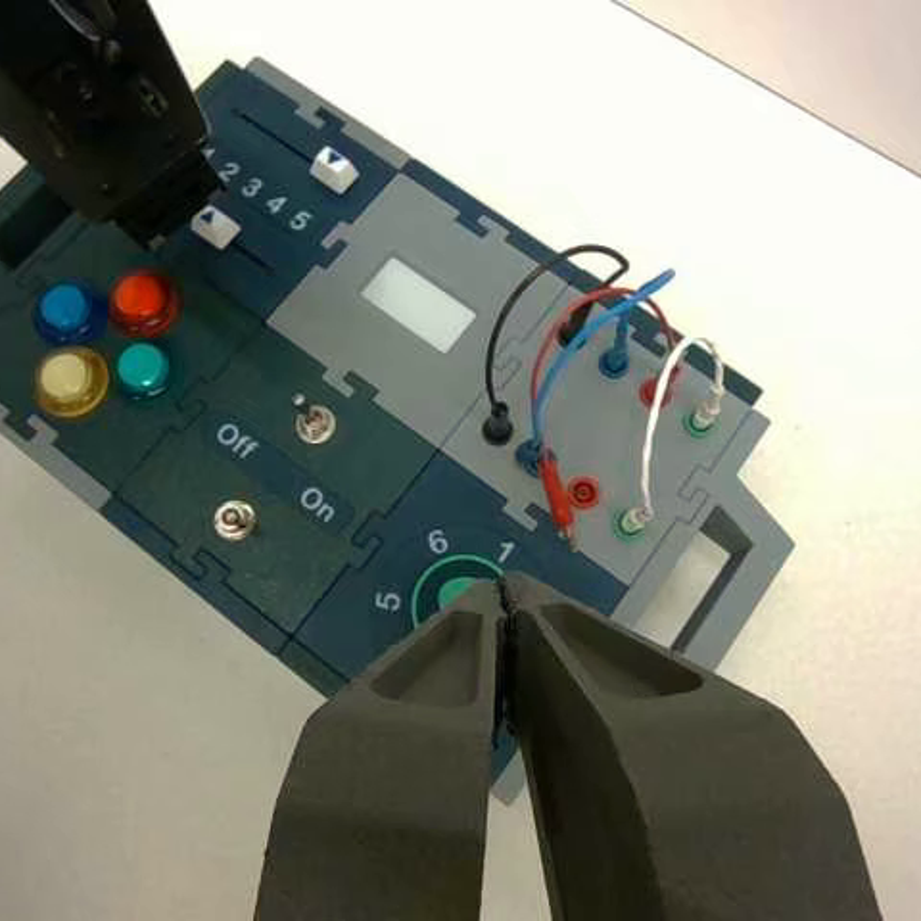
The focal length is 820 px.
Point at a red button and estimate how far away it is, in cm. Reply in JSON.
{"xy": [146, 296], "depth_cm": 36.0}
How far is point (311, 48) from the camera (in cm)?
51.0
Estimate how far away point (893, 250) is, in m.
0.474
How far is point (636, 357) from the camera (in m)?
0.362
